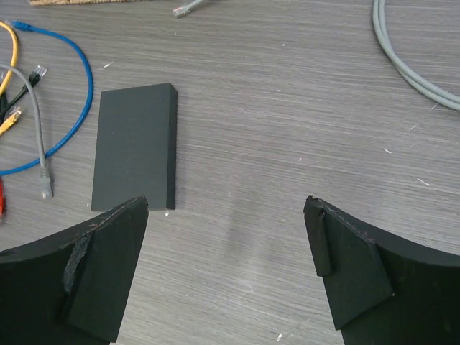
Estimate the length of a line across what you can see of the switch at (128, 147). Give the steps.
Physical span ≈ 10.3 cm
Endpoints: (96, 147), (176, 148)
Apparent span = sqrt((176 - 96)^2 + (148 - 147)^2) = 80 px
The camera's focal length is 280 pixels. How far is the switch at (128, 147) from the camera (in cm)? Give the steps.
Depth = focal length * physical span / apparent span = 280 * 10.3 / 80 = 36.0 cm
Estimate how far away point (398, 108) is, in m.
0.317
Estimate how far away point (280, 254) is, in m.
0.311
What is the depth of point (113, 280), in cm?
11.1
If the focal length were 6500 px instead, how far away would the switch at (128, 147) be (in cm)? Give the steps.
Depth = focal length * physical span / apparent span = 6500 * 10.3 / 80 = 836.9 cm
